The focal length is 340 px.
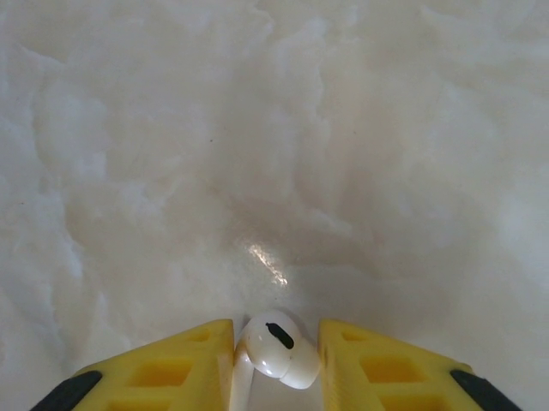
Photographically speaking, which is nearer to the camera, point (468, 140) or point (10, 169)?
point (468, 140)

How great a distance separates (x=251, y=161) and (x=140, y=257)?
0.048 meters

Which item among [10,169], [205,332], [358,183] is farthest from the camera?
[10,169]

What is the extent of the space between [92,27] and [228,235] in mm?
102

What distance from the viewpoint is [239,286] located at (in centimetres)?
10.2

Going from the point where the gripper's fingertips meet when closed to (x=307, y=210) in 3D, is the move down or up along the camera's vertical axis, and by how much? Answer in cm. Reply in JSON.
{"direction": "up", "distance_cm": 3.5}

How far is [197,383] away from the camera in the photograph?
60mm

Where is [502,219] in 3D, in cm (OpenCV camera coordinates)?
(6.4, 0.3, 9.5)

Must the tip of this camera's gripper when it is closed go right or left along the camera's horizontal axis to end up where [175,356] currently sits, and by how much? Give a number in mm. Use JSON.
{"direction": "left", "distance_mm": 21}

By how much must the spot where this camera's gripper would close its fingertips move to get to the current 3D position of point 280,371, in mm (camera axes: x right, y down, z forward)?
(1, 8, -4)

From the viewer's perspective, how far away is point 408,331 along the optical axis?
3.63 inches

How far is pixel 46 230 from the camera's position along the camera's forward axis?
116mm

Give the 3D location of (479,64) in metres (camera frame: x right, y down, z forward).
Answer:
(0.064, -0.045, 0.105)

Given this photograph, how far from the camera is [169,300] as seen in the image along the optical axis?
0.104 meters

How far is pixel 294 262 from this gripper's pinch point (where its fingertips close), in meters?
0.021

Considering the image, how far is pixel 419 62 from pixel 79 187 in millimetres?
123

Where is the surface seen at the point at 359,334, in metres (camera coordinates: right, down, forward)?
(0.020, 0.030, 0.080)

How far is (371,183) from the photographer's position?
10.2 cm

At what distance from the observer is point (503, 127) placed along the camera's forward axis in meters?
0.100

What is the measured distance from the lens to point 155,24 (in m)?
0.128

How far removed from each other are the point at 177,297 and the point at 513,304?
0.095m

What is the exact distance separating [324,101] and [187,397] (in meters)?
0.092

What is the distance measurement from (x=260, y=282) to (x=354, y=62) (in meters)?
0.078

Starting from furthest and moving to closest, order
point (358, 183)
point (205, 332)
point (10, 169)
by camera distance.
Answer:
point (10, 169) > point (358, 183) > point (205, 332)

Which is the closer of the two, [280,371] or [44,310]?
[280,371]

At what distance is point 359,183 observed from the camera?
0.103 m
